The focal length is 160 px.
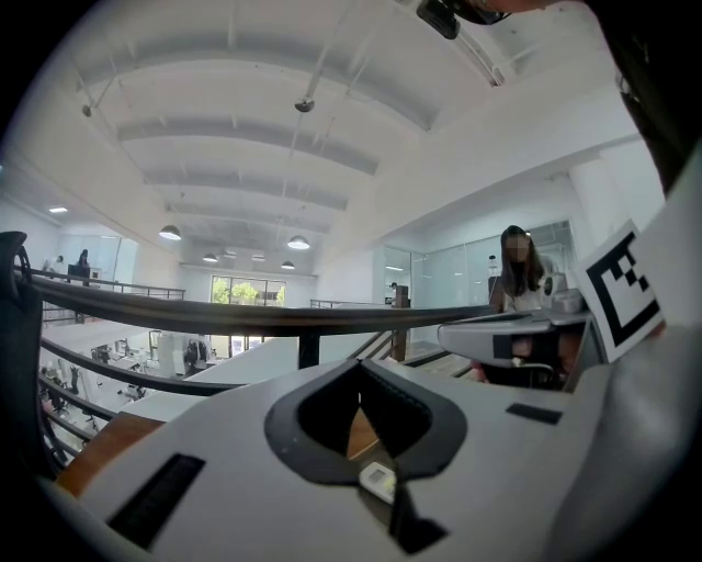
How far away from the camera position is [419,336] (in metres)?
3.839

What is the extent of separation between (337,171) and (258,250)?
3.760 m

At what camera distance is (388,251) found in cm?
393.2

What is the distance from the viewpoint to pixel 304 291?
569.2 centimetres

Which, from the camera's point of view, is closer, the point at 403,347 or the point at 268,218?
the point at 403,347

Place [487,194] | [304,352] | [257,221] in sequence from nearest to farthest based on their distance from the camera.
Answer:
1. [304,352]
2. [487,194]
3. [257,221]

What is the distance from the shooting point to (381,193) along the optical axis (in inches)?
111.52

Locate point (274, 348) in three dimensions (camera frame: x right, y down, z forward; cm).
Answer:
(-86.5, 72.9, 161.0)

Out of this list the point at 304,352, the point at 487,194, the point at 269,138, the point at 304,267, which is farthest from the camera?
the point at 304,267

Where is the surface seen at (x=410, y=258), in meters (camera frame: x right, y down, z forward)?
(1.441, -0.582, 4.159)

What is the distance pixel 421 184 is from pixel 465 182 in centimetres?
67.5

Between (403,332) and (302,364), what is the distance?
7.342ft

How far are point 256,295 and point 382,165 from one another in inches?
202.70

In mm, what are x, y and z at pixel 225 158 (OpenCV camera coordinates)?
(-2528, -2387, 2294)

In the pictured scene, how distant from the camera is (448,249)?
141.11 inches

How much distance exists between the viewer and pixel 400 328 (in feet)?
1.911

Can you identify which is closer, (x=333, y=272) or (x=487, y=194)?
(x=487, y=194)

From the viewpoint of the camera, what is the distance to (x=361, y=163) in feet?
9.302

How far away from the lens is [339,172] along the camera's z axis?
306.0cm

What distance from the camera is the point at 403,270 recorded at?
4.108 m

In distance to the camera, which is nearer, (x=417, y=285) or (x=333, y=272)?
(x=417, y=285)

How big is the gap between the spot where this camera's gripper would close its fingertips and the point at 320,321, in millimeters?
348

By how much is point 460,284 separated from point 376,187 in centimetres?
270.0

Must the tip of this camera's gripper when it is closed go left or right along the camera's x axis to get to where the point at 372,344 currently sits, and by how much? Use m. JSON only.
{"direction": "right", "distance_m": 0.230}

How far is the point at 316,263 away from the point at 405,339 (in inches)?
168.87

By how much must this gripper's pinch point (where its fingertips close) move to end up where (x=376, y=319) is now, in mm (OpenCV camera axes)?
(61, 73, 412)

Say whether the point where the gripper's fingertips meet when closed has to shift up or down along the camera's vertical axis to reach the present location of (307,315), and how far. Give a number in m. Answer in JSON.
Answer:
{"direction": "down", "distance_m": 0.038}
